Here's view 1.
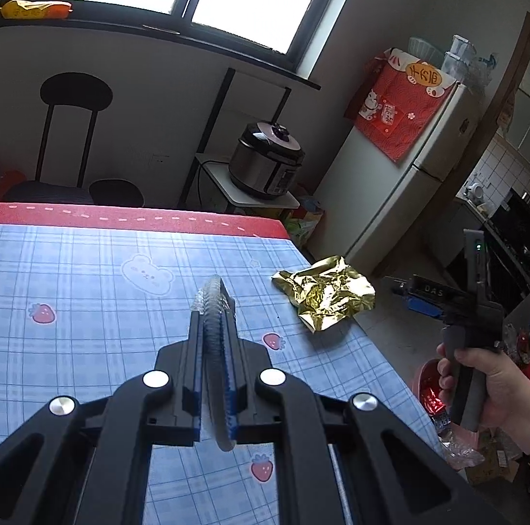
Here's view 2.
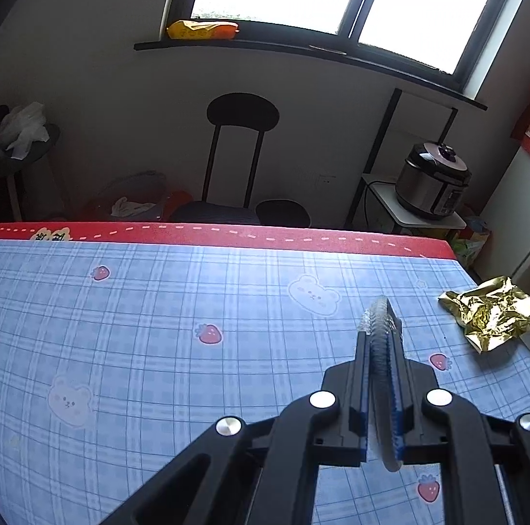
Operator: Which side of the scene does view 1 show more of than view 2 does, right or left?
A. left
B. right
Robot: B. right
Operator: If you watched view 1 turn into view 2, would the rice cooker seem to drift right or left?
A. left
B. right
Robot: B. right
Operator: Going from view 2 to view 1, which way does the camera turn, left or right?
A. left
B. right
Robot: B. right
